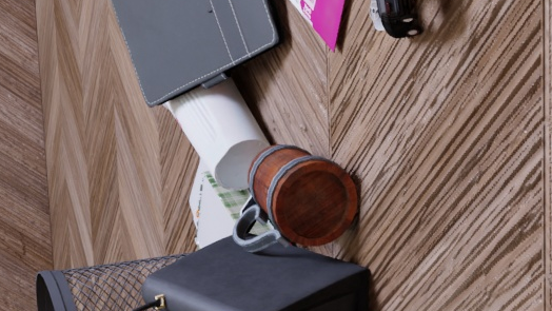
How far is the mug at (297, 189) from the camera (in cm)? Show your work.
Edge pixels: (248, 190), (359, 190)
True span ≈ 10.5 cm
Span in the image = 359 - 248 = 111 px
Focal length ≈ 970 px
Depth = focal length * true span / span in the image = 970 * 10.5 / 111 = 91.8 cm
